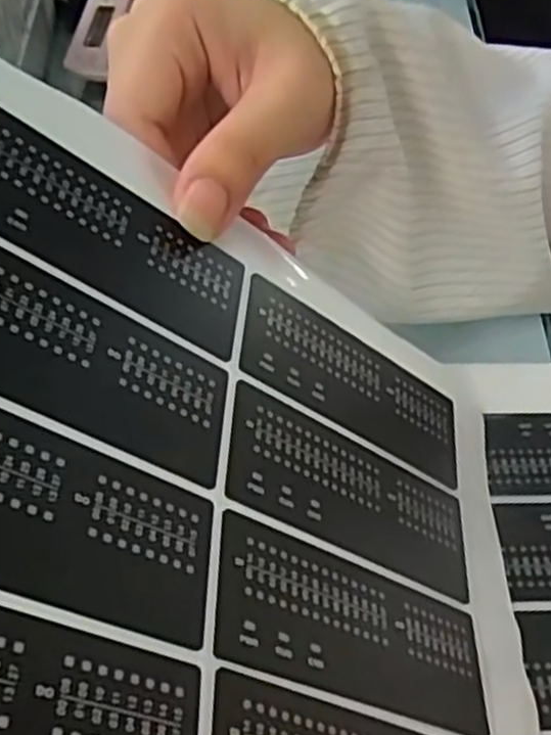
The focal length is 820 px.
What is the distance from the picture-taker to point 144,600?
6.79 inches

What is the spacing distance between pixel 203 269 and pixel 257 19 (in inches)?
3.35

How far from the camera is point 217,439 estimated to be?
0.684 feet

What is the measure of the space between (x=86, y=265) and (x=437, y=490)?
5.16 inches

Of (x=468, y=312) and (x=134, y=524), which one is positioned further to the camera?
(x=468, y=312)

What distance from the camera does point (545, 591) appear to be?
26.5cm

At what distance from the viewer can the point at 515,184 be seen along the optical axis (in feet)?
1.04

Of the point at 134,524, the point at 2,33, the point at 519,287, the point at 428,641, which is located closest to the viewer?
the point at 134,524

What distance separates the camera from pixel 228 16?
0.25 m

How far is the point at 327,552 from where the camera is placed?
216 mm

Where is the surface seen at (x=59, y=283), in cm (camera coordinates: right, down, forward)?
(-5.1, -2.0, 19.5)

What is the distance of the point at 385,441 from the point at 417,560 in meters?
0.04

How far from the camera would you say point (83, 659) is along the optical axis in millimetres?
157

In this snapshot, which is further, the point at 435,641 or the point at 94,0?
the point at 94,0

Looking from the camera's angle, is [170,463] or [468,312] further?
[468,312]

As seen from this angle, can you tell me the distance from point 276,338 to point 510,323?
162 mm

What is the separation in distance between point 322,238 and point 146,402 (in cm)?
13.4

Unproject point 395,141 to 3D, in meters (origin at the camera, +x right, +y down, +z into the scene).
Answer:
(0.041, -0.078, 0.277)

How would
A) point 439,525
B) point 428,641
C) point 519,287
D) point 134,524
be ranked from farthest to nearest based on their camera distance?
point 519,287 → point 439,525 → point 428,641 → point 134,524

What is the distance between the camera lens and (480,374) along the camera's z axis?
0.32 m

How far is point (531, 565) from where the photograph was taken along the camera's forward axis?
0.27 meters

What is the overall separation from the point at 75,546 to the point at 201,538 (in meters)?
0.03

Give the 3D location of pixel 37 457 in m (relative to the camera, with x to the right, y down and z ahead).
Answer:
(-0.049, 0.018, 0.172)
